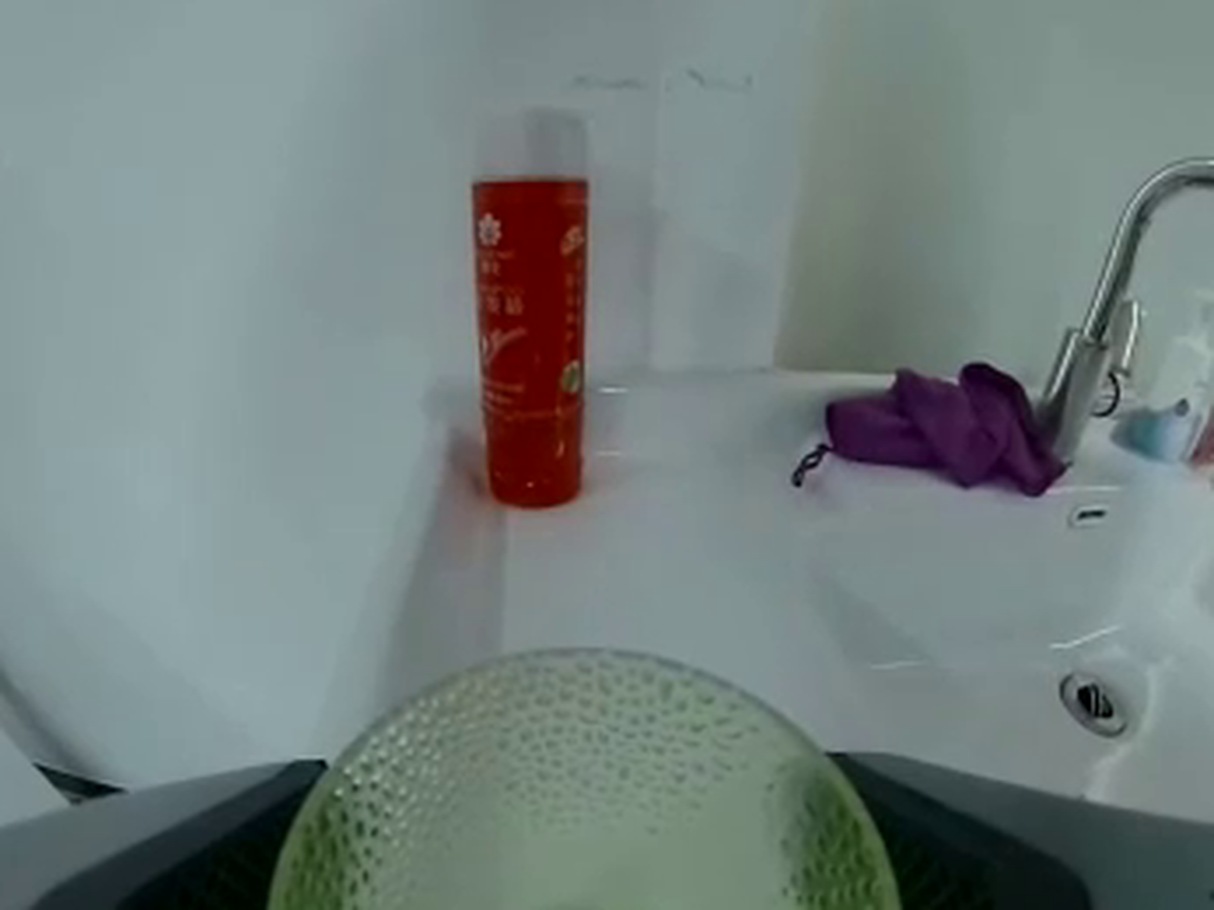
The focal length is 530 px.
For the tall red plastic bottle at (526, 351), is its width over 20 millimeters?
yes

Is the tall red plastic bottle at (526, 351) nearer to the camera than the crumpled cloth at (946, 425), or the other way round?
the tall red plastic bottle

